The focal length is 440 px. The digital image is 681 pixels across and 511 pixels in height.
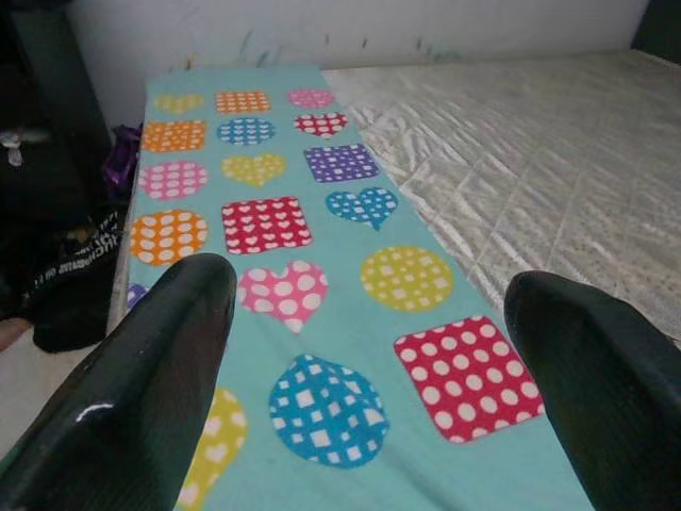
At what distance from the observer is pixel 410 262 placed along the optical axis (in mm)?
644

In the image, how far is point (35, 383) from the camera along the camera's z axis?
90.5cm

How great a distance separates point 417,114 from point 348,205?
0.435 metres

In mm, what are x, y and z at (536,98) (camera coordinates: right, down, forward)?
(531, -435, 1171)

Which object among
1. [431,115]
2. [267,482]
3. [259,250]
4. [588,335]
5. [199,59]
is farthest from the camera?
[199,59]

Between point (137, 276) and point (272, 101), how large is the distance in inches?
24.77

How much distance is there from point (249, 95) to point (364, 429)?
2.966ft

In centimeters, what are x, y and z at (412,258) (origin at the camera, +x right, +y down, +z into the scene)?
(10.4, 0.3, 65.2)

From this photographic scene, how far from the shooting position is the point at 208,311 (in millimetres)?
83

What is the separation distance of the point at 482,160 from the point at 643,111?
0.603 meters

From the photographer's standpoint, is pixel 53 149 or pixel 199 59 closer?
pixel 53 149

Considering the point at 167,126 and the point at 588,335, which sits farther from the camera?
the point at 167,126

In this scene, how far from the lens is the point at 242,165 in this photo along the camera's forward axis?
83.5 cm

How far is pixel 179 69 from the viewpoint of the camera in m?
1.191

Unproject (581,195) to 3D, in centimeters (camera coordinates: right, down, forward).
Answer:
(44.5, -11.4, 79.8)

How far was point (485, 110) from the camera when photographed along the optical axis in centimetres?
109.0

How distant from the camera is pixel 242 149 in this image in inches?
34.63

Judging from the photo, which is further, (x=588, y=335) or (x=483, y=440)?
(x=483, y=440)

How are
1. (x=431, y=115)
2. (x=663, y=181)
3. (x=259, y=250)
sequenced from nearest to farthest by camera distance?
1. (x=259, y=250)
2. (x=663, y=181)
3. (x=431, y=115)

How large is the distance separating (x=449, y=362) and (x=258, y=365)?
228 mm

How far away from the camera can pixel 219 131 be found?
0.931m

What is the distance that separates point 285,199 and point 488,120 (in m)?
0.582

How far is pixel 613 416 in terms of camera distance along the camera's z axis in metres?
0.066
